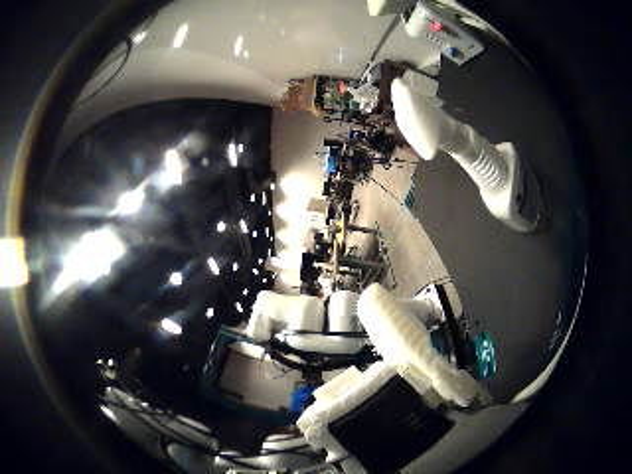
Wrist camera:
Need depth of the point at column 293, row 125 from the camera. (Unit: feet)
16.1 ft
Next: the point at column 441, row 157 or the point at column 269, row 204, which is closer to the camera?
the point at column 441, row 157
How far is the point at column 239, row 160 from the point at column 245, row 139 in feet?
2.5 ft
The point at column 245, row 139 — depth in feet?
13.4 ft
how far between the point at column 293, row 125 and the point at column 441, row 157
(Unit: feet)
20.2 ft
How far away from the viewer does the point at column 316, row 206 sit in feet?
20.7 ft
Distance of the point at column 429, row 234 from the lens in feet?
1.2 ft
